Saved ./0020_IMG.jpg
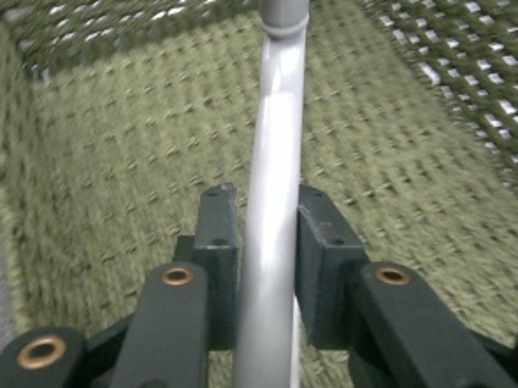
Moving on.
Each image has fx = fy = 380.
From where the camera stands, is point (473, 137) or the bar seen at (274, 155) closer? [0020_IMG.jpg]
the bar seen at (274, 155)
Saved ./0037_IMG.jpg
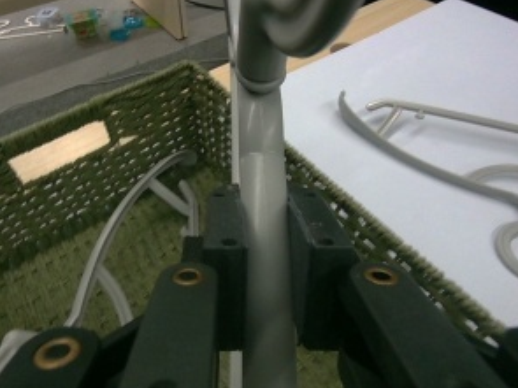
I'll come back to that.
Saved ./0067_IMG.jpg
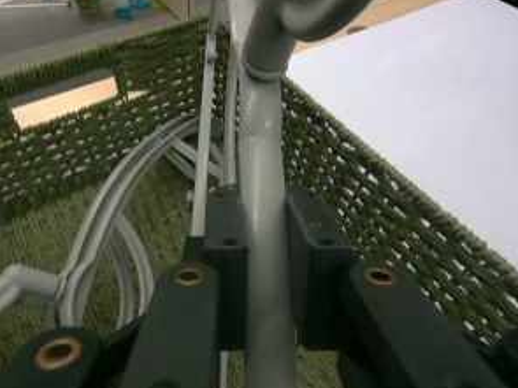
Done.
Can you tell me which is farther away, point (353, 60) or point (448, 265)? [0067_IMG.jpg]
point (353, 60)
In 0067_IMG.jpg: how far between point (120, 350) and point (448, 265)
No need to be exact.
about 195 mm
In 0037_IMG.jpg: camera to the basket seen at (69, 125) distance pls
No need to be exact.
about 297 mm
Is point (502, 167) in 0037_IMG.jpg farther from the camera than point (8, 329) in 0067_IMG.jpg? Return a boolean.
true
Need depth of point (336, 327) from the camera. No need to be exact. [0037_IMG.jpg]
about 81 mm
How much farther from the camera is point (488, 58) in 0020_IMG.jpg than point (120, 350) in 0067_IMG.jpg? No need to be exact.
155 mm
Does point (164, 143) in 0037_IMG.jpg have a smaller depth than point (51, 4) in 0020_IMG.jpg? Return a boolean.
false
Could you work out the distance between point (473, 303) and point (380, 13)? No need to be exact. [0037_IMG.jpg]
about 624 mm
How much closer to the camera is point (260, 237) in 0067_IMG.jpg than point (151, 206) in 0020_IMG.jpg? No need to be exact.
118 mm
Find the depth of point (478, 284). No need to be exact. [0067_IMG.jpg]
about 203 mm
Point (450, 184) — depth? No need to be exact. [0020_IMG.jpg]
about 227 mm
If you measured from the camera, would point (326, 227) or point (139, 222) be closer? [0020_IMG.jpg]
point (326, 227)
